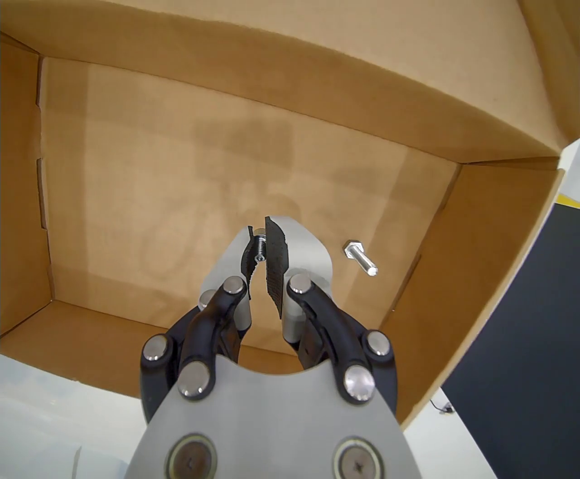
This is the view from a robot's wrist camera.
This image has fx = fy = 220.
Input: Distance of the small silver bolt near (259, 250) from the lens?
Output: The camera is 12.5 cm from the small silver bolt near (259, 250).
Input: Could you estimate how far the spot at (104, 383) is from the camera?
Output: Approximately 14.7 cm.
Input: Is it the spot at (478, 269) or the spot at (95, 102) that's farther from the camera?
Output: The spot at (95, 102), by depth.
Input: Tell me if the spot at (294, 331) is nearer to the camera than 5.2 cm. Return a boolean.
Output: False
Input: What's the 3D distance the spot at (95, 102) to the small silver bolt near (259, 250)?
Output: It's about 15.4 cm.
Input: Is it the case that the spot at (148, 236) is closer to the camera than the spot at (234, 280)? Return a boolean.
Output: False
